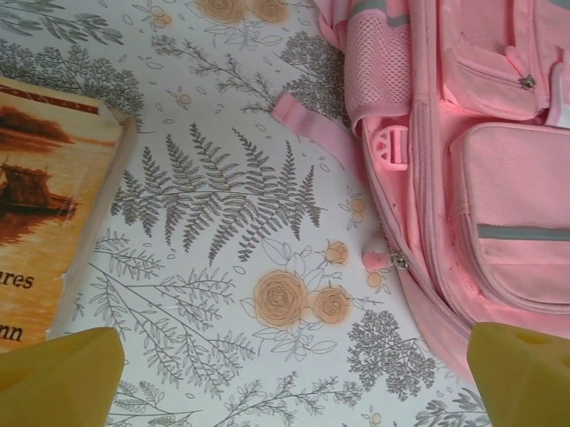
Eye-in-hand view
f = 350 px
The range from the camera to the picture-cover book at x=44, y=205 is 18.2 cm.
The Euclidean distance from the surface at x=238, y=82 to the surface at x=550, y=276 measures 28.2 cm.
Looking through the camera, the surface at x=550, y=276 is about 26.1 cm away.
Comparing the surface at x=402, y=113 and the surface at x=545, y=107, the more distant object is the surface at x=545, y=107.
Of the surface at x=238, y=82 and the surface at x=175, y=305, nearest the camera position is the surface at x=175, y=305.
From the lens, the surface at x=291, y=230 is about 26.1 cm away.
